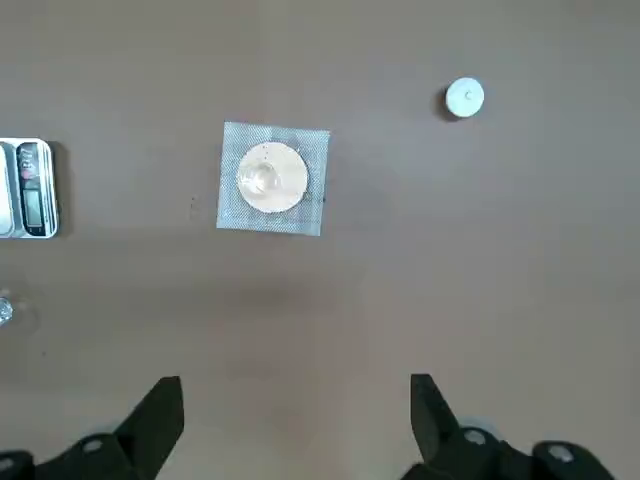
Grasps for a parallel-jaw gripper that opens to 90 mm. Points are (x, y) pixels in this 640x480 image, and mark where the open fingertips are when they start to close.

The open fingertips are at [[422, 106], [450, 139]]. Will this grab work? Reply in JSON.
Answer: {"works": false, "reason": "misses"}

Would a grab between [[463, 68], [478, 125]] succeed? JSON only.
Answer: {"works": true}

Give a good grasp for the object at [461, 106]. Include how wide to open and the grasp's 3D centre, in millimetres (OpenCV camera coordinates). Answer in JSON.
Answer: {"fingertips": [[445, 80], [470, 122]], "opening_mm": 71, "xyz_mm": [197, -202, 555]}

